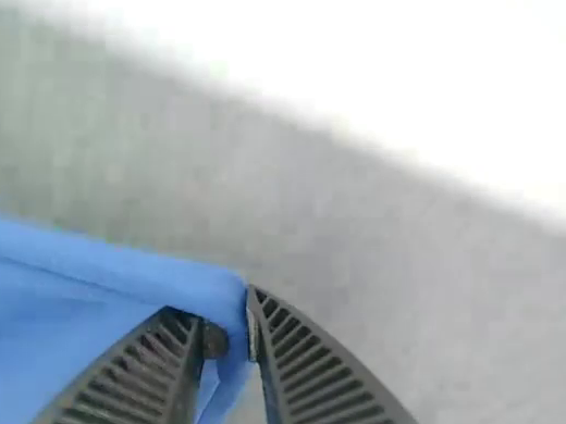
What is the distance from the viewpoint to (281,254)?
15.78 inches

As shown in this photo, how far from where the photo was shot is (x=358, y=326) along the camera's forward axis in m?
0.402

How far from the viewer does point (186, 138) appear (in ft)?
1.349

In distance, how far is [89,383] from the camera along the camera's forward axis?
0.090m

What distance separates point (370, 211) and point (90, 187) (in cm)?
24.3

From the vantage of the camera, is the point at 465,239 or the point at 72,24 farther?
the point at 465,239

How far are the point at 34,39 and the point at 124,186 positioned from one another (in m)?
0.141

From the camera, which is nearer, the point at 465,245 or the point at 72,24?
the point at 72,24

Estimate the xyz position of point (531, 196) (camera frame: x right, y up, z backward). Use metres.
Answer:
(0.261, 0.017, -0.523)

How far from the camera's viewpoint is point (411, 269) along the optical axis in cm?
44.7

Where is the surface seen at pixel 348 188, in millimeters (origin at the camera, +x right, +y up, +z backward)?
(61, 22, -456)

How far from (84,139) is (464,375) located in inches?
14.45

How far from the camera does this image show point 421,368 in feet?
1.339

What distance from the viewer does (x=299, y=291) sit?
394 mm

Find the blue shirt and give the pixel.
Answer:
(46, 304)

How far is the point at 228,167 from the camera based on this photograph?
1.364ft

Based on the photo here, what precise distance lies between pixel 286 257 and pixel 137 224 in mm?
121
